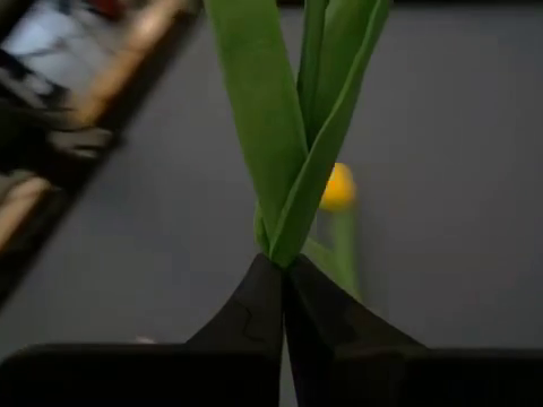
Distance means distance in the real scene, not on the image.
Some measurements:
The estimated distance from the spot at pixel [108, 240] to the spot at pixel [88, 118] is 255mm.
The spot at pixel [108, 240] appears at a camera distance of 456mm.
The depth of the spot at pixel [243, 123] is 87mm.
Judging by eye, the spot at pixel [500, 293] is 266mm from the camera.
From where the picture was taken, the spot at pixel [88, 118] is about 596mm away.
